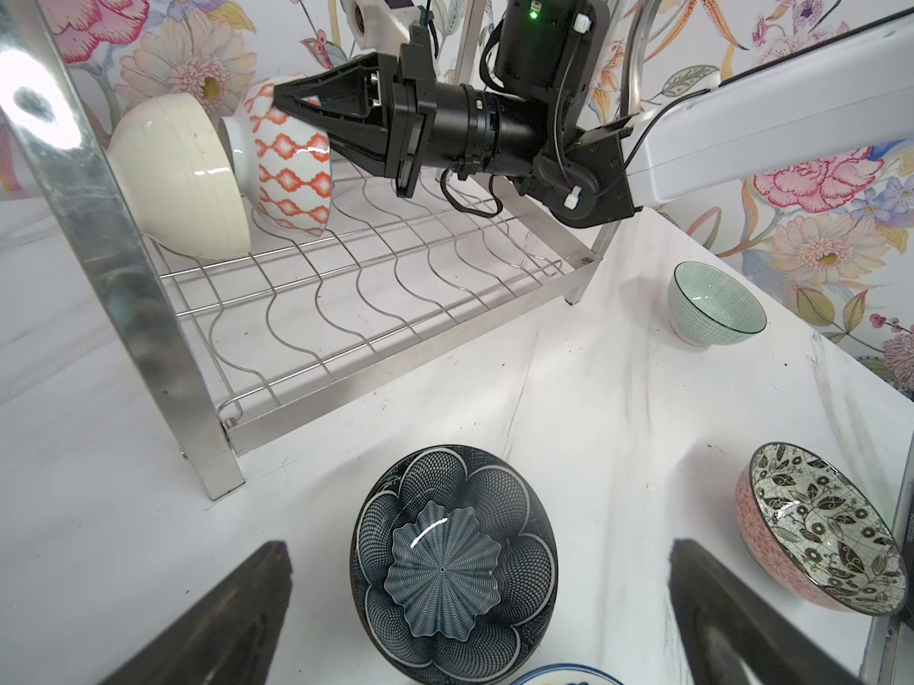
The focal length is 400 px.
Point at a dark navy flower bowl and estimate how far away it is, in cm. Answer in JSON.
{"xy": [452, 567], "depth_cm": 25.2}
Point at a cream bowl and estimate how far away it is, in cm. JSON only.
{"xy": [180, 176], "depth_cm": 26.2}
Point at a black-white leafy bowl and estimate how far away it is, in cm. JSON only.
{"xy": [824, 528], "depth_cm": 33.3}
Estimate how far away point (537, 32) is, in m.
0.262
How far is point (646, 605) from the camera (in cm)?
28.1
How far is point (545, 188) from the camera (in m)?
0.306
